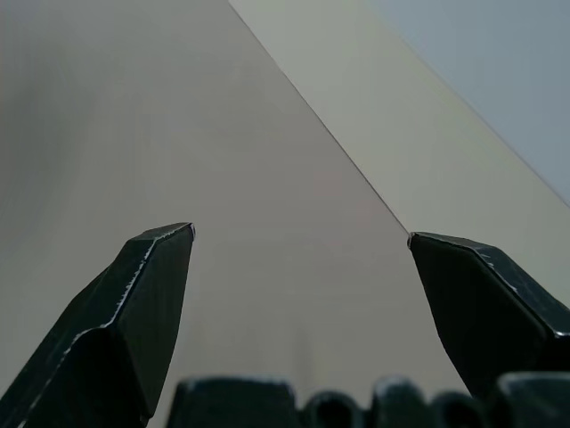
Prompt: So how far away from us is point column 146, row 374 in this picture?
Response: ~6.5 centimeters.

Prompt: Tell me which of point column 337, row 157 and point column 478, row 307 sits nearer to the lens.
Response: Point column 478, row 307.

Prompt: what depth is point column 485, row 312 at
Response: ~6.8 centimeters.

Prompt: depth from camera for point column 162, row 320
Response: ~7.4 centimeters.

